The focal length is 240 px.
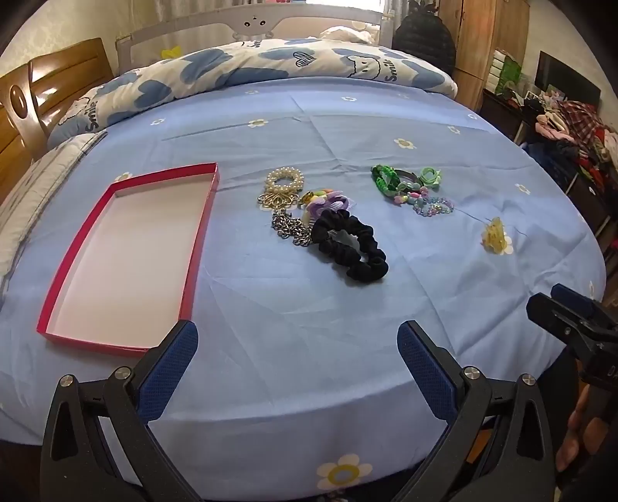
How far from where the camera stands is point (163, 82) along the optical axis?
60.7cm

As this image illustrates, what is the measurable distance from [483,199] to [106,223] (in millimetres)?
645

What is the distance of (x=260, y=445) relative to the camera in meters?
0.132

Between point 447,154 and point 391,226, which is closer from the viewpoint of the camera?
point 391,226

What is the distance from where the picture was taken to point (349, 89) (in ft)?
2.322

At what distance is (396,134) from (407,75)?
0.688 meters

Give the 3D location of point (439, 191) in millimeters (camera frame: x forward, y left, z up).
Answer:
(335, -232, 104)

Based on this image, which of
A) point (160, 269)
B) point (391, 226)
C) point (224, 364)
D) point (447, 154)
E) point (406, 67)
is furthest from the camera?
point (406, 67)

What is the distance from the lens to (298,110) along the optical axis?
1.762ft

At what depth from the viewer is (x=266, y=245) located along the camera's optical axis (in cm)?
25.9

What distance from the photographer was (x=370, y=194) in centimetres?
32.3

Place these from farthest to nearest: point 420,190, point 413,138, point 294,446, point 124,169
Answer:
point 413,138 → point 124,169 → point 420,190 → point 294,446

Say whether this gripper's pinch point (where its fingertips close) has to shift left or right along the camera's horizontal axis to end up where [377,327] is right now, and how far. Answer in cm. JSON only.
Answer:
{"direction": "right", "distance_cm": 6.8}

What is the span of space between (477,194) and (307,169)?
1.043ft

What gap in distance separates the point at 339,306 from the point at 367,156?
30.2cm

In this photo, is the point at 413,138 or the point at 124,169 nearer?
the point at 124,169

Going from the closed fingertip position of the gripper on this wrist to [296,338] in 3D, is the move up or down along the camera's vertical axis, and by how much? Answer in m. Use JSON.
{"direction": "down", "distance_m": 0.035}

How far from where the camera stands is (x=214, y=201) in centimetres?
31.2

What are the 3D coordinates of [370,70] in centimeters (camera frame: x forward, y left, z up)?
(75.6, -30.6, 77.7)

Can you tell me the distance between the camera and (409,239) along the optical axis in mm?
264

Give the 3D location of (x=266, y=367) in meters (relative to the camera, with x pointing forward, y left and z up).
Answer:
(0.172, 0.025, -0.089)

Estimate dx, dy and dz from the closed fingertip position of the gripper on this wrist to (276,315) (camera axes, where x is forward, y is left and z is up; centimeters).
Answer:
(7.3, 1.9, -1.9)

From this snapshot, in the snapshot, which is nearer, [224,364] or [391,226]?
[224,364]

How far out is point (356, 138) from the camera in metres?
0.437

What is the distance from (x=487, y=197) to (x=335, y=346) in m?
0.401

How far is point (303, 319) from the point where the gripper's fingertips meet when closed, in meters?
0.073

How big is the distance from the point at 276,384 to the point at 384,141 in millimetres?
478
